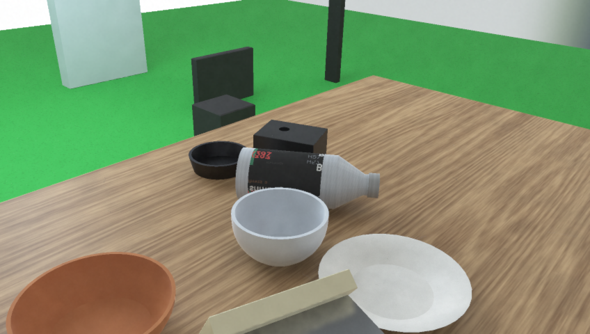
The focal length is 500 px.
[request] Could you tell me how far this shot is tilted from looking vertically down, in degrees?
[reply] 63°
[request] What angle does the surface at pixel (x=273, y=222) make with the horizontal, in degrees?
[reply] 53°
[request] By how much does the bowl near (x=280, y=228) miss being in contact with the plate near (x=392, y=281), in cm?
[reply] 1.0 cm
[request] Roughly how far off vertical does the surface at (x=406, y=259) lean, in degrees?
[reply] 60°
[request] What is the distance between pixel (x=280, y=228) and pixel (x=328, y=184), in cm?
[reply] 7.5 cm
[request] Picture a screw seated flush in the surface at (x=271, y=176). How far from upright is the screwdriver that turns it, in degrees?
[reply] 62°
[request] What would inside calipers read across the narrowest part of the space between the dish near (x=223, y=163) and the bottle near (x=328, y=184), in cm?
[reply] 2.4 cm
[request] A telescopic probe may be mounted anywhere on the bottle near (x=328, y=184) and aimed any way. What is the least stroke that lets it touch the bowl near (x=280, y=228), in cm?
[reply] 2.2 cm
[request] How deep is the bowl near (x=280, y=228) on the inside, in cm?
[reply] 4.7 cm
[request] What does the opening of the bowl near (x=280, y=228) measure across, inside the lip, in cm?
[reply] 9.4 cm
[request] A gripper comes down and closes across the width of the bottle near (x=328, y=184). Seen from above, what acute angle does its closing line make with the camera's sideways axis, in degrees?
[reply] 82°
